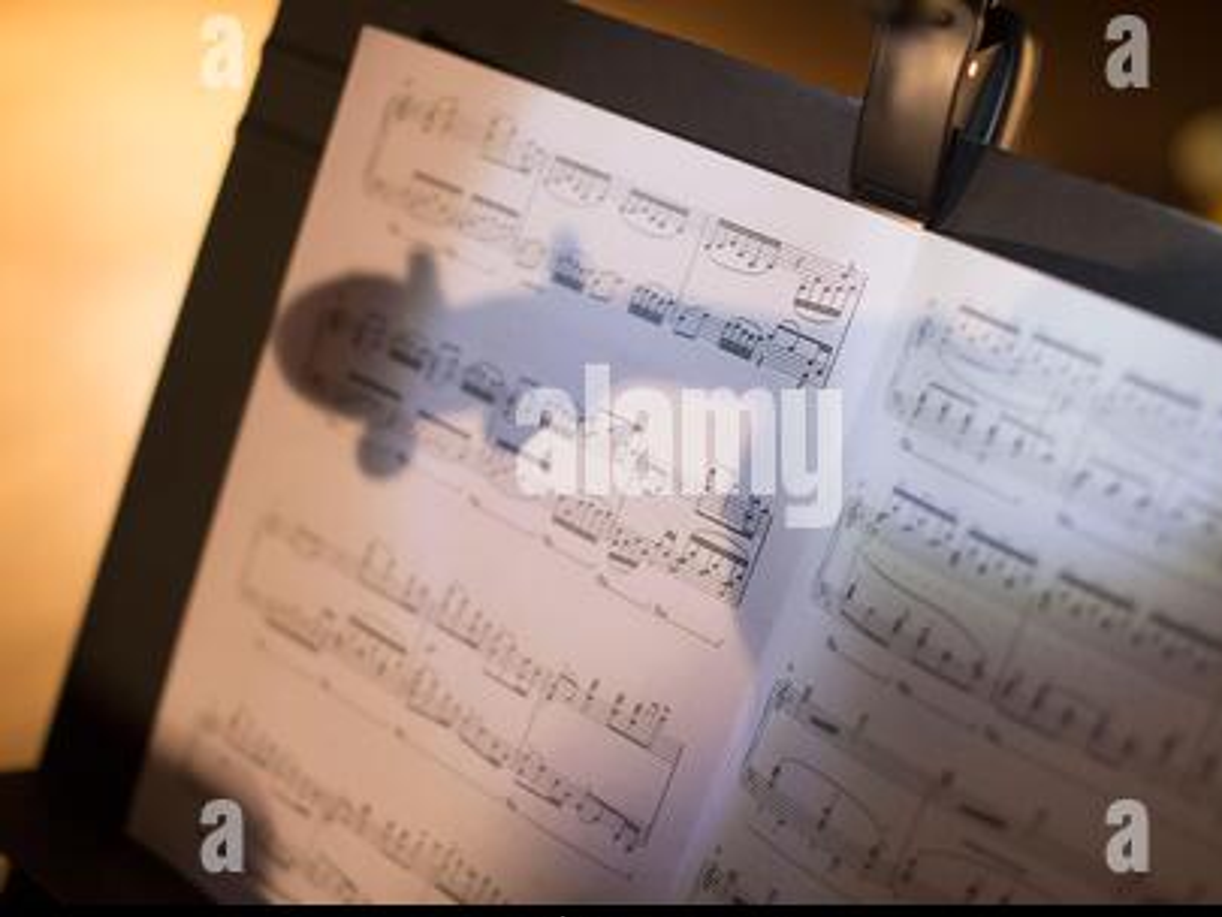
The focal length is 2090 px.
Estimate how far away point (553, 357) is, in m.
0.674
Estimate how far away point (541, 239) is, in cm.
67.6
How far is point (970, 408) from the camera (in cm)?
61.1
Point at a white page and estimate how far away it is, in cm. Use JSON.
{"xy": [423, 538], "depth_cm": 69.9}
